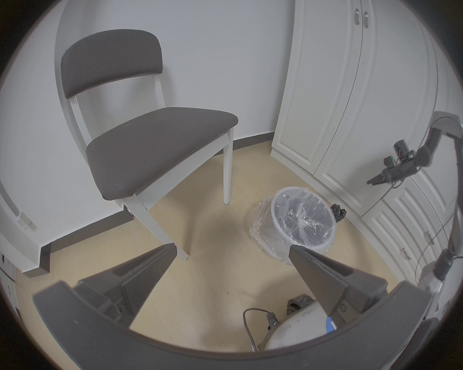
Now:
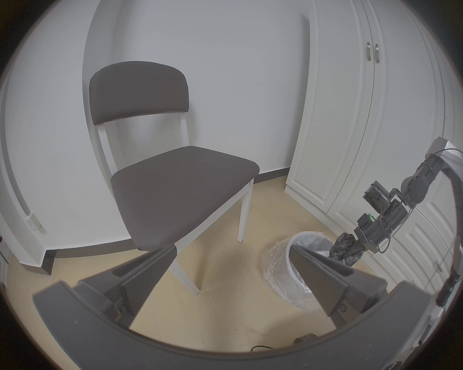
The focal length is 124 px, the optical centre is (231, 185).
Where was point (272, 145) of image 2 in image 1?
[256, 107]
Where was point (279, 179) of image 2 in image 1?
[265, 143]
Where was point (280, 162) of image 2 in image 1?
[265, 125]
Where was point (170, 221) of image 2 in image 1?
[137, 166]
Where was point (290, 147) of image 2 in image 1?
[275, 110]
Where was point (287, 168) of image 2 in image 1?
[273, 132]
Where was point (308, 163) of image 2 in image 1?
[293, 123]
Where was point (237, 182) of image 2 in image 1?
[211, 129]
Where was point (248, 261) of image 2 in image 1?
[235, 222]
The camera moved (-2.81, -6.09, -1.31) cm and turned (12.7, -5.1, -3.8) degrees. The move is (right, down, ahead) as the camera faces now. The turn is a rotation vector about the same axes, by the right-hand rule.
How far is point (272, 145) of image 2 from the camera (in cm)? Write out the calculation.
In image 1: (256, 107)
Lens distortion: too large to triangulate
Depth by eye ≈ 97.4 cm
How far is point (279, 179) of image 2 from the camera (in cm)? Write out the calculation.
In image 1: (265, 143)
Lens distortion: small
Corrected for the turn = (265, 143) rotated by (-12.7, 5.1, 3.8) degrees = (277, 174)
Disparity in y = 174 − 179 = -5 px, too small to triangulate
Depth by eye ≈ 120.4 cm
